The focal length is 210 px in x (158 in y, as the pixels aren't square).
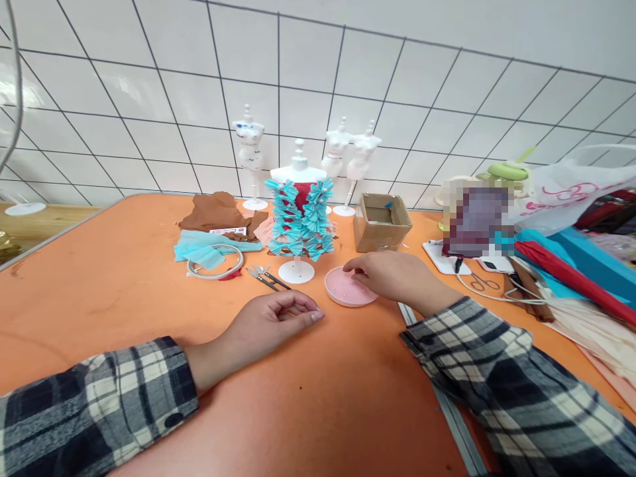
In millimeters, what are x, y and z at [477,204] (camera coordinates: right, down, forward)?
(286, -79, 363)

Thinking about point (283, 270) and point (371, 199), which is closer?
point (283, 270)

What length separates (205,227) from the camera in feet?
1.377

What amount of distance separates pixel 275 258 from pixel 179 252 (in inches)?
6.43

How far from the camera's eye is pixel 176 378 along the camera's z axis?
0.178 meters

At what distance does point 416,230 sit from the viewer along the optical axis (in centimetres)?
52.6

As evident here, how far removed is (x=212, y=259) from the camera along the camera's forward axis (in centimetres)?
36.2

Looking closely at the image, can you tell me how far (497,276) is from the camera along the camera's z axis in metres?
0.406

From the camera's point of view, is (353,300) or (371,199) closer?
(353,300)

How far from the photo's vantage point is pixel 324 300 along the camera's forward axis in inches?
12.68

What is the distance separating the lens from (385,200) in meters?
0.466

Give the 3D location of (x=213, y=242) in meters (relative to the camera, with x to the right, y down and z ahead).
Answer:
(-0.189, 0.011, 0.379)

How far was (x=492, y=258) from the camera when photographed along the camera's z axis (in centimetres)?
42.7

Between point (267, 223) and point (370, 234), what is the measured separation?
0.194 metres

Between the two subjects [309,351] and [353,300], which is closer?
[309,351]

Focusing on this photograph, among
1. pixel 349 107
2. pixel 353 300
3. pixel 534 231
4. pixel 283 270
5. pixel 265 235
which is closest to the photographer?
pixel 265 235

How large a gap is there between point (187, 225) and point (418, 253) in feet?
1.627

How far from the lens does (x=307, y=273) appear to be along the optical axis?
14.32 inches

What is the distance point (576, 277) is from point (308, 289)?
1.445 ft

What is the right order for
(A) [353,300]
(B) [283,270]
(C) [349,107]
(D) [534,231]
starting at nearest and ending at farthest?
1. (A) [353,300]
2. (B) [283,270]
3. (C) [349,107]
4. (D) [534,231]

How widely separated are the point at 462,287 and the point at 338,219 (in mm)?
325

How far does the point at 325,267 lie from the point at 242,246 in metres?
0.163

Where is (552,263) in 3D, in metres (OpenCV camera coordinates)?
(0.416, 0.058, 0.353)
